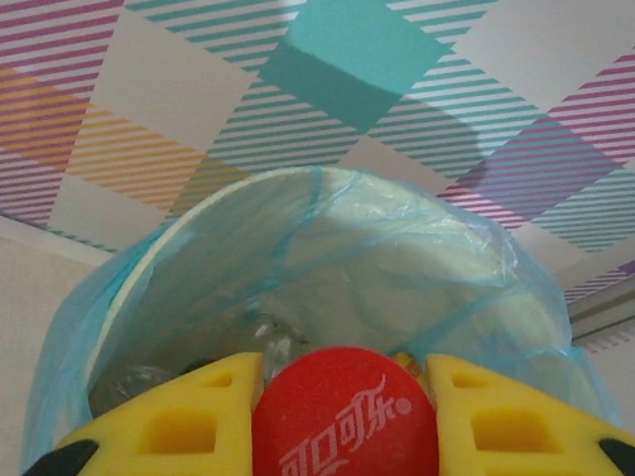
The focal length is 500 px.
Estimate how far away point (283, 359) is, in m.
0.329
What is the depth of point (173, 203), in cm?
42.8
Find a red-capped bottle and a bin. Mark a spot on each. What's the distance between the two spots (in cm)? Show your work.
Red-capped bottle: at (340, 428), depth ≈ 7.1 cm
Bin: at (355, 236), depth ≈ 28.7 cm
Offset in the image plane ≈ 1.5 cm
Depth offset = 28.7 - 7.1 = 21.6 cm
Distance = √(offset in the image plane² + depth offset²) = √(1.5² + 21.6²) = 21.7 cm
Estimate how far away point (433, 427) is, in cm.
6.6
